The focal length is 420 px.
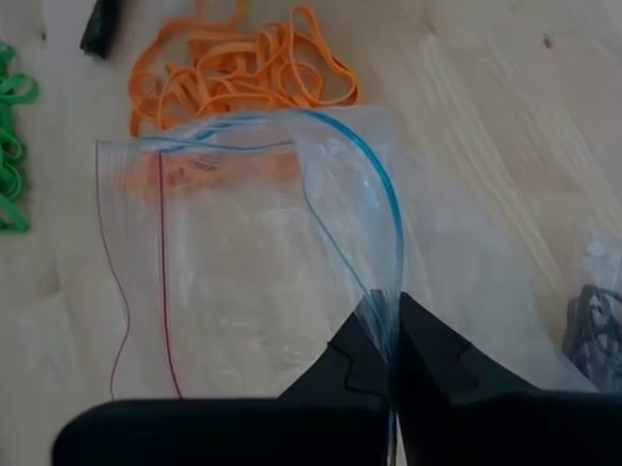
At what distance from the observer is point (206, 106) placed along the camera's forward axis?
27.6cm

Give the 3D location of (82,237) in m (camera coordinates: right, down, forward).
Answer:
(-0.160, 0.003, 0.306)

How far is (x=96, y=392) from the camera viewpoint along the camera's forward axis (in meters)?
0.286

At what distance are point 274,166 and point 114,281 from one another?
0.442 ft

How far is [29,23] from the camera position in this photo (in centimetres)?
35.0

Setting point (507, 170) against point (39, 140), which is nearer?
point (507, 170)

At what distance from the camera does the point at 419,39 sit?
0.254 metres

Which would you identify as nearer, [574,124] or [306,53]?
[574,124]

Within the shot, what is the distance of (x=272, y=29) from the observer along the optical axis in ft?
0.926

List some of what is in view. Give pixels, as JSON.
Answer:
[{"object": "clear zip bag", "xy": [249, 246]}]

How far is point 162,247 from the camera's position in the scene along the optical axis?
0.286 m

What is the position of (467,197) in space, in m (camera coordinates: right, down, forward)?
(0.089, -0.020, 0.233)

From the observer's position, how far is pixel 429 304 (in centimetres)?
23.1

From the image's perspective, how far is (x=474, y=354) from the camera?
0.217 ft

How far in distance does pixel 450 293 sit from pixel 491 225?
0.044 m

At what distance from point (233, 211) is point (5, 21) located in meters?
0.267

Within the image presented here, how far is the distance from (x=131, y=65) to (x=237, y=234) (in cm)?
15.5

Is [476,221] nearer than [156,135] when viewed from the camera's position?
Yes
